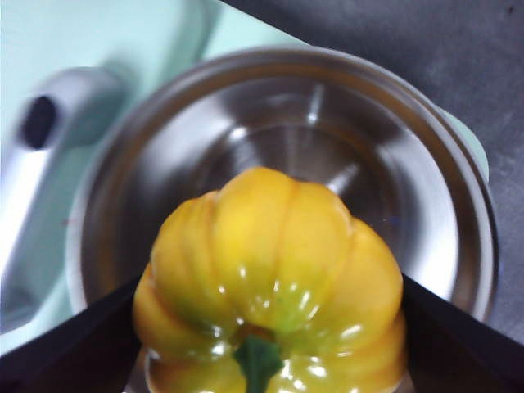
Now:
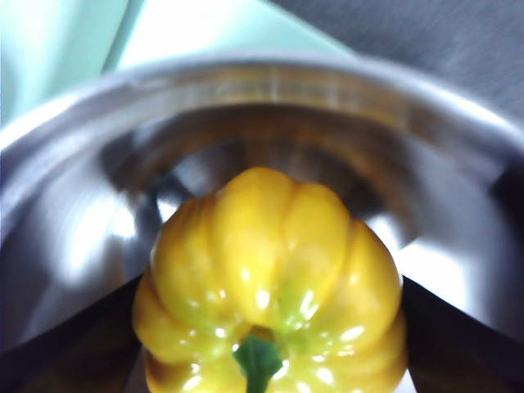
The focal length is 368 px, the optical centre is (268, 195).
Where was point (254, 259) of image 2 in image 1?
moved
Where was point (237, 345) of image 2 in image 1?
moved
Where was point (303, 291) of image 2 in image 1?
moved
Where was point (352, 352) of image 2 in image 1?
moved
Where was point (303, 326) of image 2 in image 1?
moved
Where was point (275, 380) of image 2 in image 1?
moved
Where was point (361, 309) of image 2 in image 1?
moved
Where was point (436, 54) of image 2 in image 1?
[422, 65]
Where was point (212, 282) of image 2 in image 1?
moved
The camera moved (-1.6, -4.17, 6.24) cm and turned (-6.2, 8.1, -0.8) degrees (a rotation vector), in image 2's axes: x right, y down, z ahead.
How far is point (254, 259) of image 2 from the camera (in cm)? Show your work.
Match in image 1: it moved, so can't triangulate
Depth by eye ~ 8.5 cm
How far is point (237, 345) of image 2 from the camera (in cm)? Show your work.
Match in image 1: it moved, so can't triangulate
Depth by eye ~ 8.4 cm
